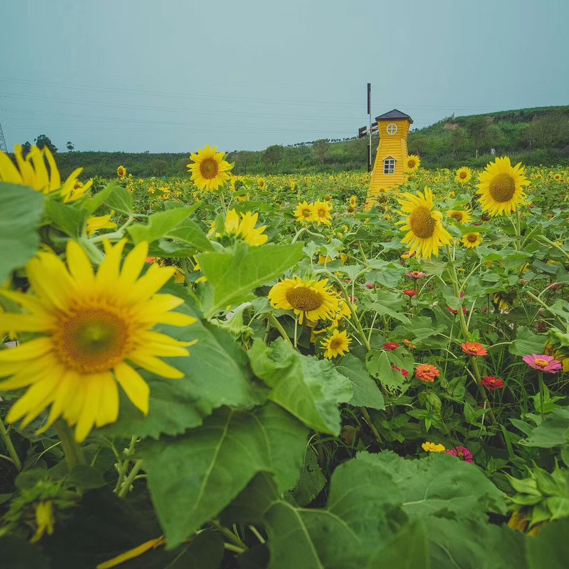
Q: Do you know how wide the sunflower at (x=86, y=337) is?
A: 19.3cm
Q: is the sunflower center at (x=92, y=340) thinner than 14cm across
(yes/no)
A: Yes
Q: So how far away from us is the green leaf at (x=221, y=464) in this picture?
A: 39.4cm
